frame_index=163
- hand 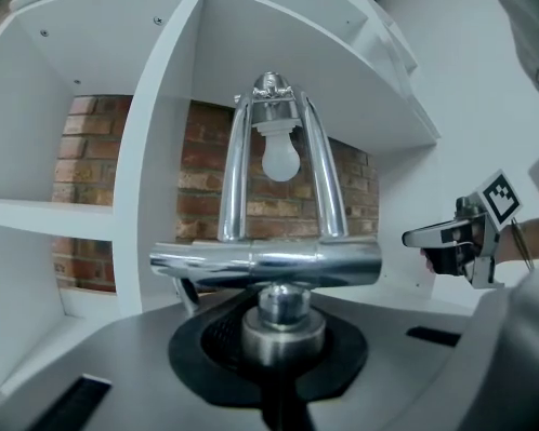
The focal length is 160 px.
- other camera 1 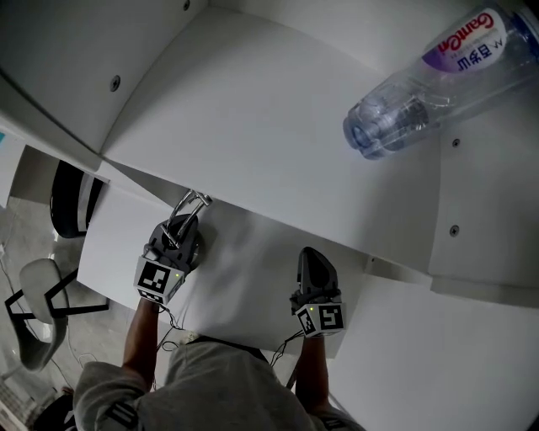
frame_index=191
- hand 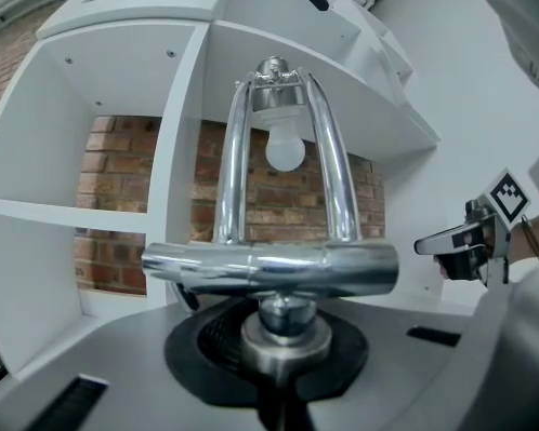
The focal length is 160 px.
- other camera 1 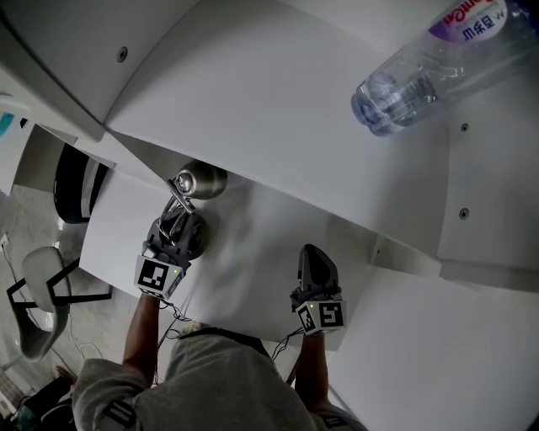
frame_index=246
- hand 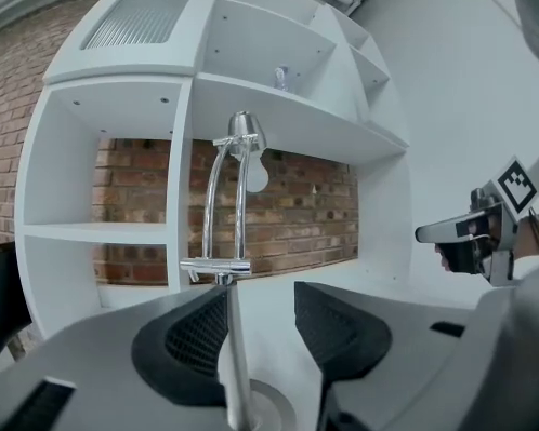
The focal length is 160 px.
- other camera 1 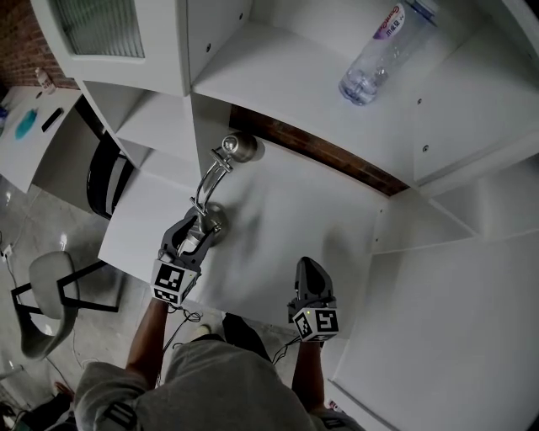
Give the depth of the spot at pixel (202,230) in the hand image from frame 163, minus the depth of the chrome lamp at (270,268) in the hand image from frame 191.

31.1 cm

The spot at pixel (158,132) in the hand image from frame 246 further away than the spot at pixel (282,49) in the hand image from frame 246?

nope

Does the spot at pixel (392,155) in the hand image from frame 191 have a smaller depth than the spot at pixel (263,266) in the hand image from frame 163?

nope

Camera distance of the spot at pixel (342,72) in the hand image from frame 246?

36.1 cm

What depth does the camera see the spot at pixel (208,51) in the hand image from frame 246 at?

35.4 cm

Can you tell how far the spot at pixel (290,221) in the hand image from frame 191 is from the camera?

49.2 cm

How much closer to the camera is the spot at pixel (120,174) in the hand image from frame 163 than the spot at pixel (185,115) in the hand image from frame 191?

6.3 cm

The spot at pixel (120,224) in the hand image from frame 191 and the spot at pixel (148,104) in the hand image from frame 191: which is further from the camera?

the spot at pixel (148,104) in the hand image from frame 191

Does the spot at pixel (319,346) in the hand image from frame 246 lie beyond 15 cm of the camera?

nope

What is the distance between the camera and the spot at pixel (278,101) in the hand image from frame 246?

27.1 cm

